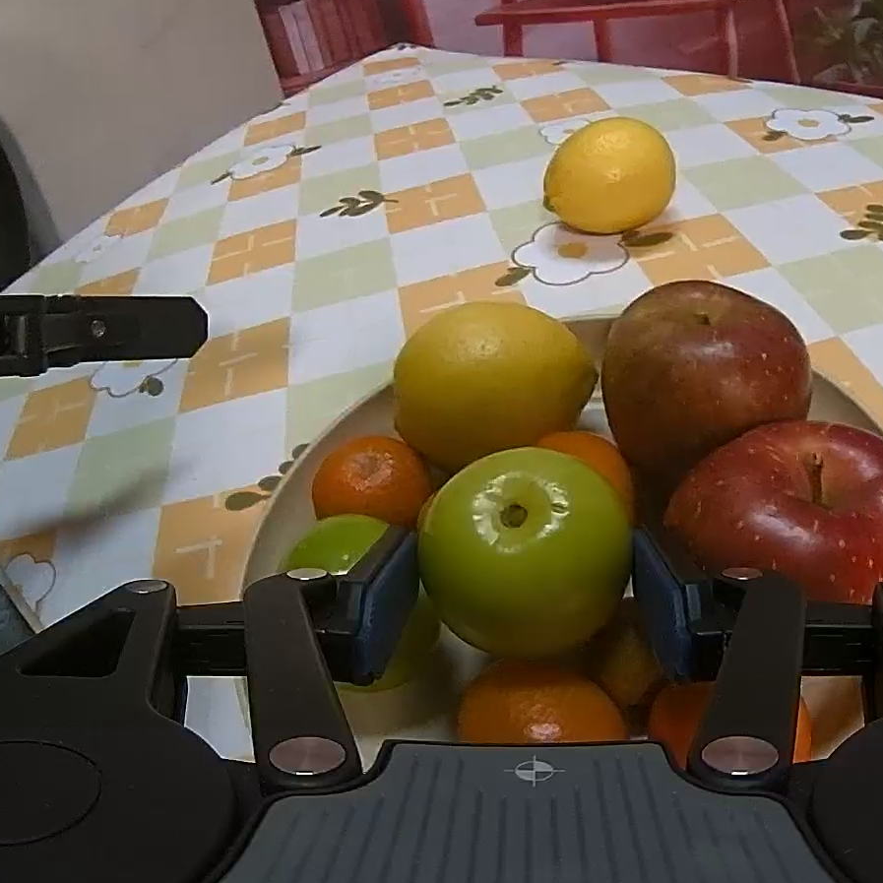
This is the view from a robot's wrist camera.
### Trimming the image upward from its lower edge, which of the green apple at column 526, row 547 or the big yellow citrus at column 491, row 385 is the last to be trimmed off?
The big yellow citrus

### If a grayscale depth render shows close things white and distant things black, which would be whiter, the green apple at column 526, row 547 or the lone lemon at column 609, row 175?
The green apple

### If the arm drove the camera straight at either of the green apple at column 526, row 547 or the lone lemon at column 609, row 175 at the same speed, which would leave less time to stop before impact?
The green apple

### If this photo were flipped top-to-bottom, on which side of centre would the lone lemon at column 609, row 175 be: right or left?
Right

